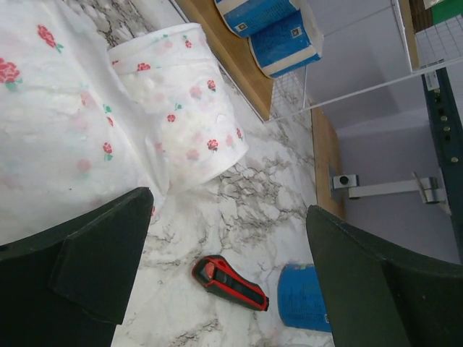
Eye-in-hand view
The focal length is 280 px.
**Would swinging the camera left bring the blue roll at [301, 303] closer to the middle of the image?**
no

**If the camera pans left, will the blue roll drift toward the middle of the frame?**
no

